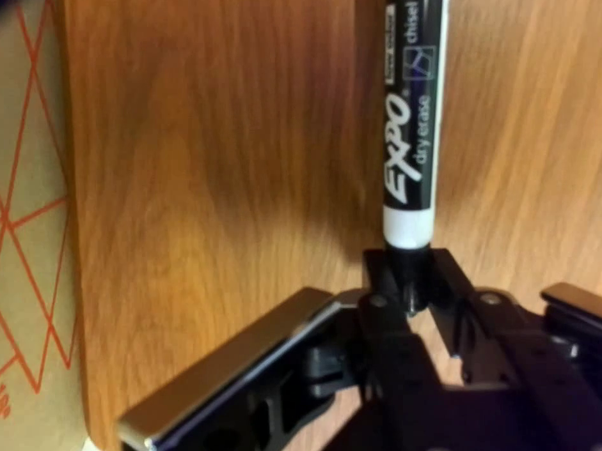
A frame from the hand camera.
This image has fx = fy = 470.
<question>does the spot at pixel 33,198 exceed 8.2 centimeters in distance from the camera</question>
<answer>Yes.</answer>
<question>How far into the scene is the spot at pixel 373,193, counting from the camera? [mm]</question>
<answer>Approximately 173 millimeters.</answer>
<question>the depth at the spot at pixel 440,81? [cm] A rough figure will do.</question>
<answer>Approximately 13 centimeters.</answer>
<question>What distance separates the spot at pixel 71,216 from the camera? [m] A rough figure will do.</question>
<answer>Approximately 0.18 meters.</answer>
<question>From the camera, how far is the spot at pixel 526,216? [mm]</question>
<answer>Approximately 174 millimeters.</answer>
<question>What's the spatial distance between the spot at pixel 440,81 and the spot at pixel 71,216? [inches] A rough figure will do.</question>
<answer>Approximately 6 inches.</answer>
